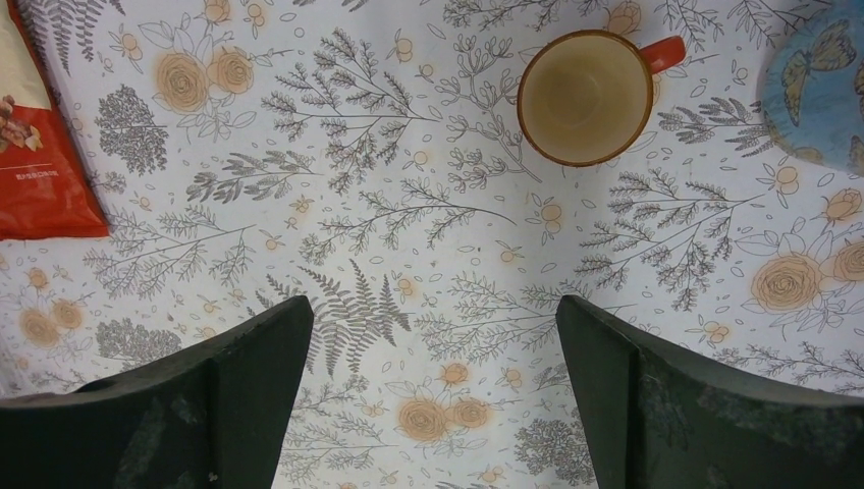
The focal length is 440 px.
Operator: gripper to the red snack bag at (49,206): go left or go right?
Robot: left
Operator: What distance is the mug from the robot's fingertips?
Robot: ~14.1 cm
